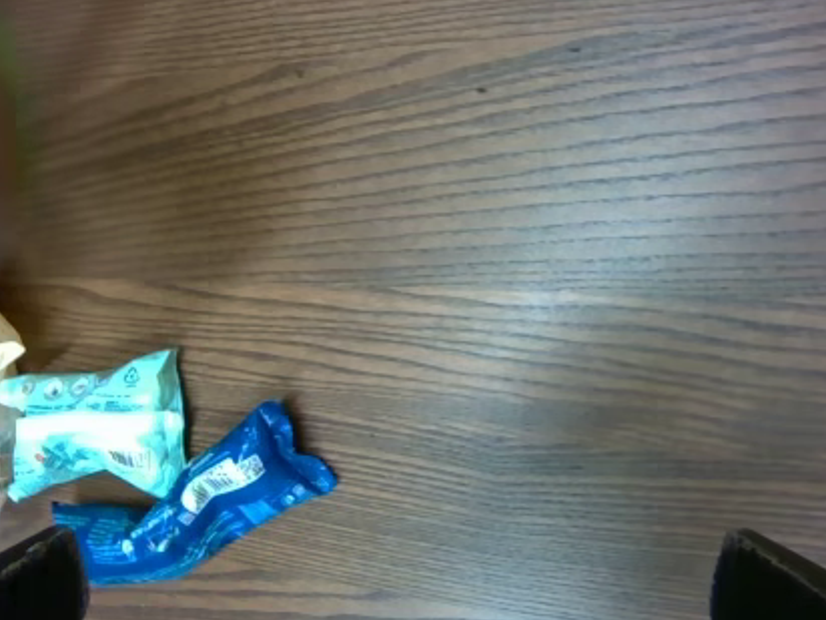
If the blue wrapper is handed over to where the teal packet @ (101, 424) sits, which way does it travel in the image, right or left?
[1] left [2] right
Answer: 1
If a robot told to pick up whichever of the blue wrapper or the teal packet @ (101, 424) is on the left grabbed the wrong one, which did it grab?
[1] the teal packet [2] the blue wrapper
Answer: 2
